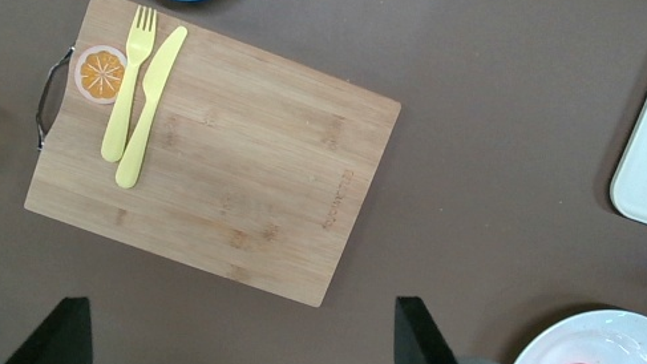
How wide do my fingers need to spread to hold the orange at (100, 71)?
2 in

Please report the distance between the lens and the wooden cutting board at (267, 146).
21 in

Looking at this photo, what's the depth of the orange at (100, 71)?
20 in

Range to the plate at (627, 346)?
23 in

